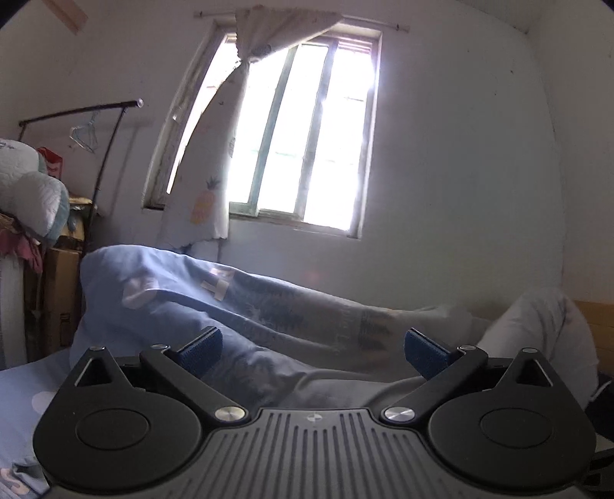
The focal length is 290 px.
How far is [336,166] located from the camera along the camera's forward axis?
1241 millimetres

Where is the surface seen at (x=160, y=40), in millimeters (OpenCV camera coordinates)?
(-941, -1348, 1138)

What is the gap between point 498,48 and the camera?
3.717 feet

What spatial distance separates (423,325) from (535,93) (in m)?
1.66

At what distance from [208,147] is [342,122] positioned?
628 mm

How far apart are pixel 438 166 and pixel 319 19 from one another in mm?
1049

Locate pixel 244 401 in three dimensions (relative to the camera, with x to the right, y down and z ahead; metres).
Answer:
(-0.141, 0.266, 0.501)

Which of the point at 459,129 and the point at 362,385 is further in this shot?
the point at 459,129

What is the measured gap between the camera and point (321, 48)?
1.25 m

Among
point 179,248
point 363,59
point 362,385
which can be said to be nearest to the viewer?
point 362,385

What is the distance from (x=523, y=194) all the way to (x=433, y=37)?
1007 millimetres

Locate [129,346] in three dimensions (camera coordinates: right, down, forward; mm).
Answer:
(-446, 196, 559)

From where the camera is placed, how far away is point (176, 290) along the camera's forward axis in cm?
64.5

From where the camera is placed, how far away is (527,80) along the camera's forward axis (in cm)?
114.2

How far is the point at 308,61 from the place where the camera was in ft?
4.09

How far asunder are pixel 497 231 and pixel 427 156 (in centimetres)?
48.9

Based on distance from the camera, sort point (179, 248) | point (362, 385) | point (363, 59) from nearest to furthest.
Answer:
point (362, 385), point (179, 248), point (363, 59)

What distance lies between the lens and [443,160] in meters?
1.17

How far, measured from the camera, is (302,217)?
4.047 feet

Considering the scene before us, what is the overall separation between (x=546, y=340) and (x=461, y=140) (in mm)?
973

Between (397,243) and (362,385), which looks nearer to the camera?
(362,385)

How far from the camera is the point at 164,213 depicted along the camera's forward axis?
1121 mm

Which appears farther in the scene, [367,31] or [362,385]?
[367,31]
